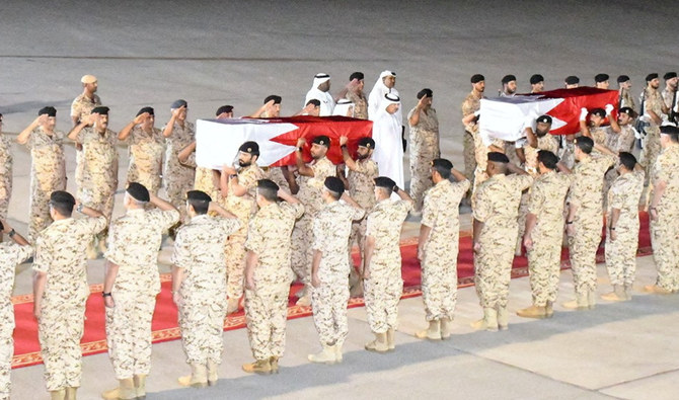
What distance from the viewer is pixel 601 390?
943cm

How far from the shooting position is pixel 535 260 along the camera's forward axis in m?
11.1

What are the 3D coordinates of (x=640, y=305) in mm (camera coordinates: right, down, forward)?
(2657, 929, 11664)

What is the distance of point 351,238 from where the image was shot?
11.5 metres

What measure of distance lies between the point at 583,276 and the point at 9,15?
1829cm

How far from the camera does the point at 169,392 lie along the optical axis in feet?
30.2

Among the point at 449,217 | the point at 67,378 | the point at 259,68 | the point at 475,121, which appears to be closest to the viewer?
the point at 67,378

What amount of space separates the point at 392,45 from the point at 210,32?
3738 mm

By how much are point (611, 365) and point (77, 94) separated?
12.8 meters

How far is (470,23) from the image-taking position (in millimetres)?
30562

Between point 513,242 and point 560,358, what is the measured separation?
1.08 metres

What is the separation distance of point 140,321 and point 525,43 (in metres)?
21.0

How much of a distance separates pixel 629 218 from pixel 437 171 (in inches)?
84.7

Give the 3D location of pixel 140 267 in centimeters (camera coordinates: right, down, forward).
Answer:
(-134, 46, 893)

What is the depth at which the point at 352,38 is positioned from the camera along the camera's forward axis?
27.6 m

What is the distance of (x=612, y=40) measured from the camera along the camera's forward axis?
3002 centimetres

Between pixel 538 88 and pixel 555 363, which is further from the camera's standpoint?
pixel 538 88

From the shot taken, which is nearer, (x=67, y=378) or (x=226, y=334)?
(x=67, y=378)

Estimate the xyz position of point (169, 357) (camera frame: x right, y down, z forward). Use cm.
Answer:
(-127, 119, 994)

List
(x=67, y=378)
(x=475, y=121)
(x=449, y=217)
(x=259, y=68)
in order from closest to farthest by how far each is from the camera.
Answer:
(x=67, y=378) → (x=449, y=217) → (x=475, y=121) → (x=259, y=68)

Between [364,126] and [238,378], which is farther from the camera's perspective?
[364,126]

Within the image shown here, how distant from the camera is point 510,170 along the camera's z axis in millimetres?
11523

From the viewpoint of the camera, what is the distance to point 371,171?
38.1 ft
